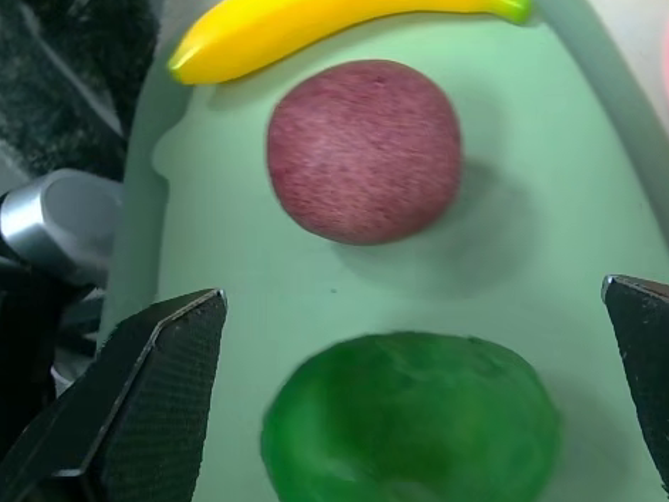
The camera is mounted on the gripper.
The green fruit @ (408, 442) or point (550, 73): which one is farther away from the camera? Point (550, 73).
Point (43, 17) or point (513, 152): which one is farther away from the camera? Point (43, 17).
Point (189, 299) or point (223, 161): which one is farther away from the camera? Point (223, 161).
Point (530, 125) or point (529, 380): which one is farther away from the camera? Point (530, 125).
